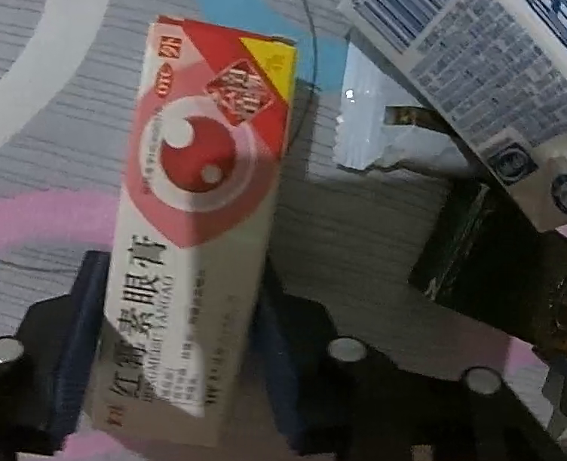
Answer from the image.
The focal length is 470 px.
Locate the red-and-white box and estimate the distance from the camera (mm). 193,228, 96mm
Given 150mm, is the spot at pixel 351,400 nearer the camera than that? yes
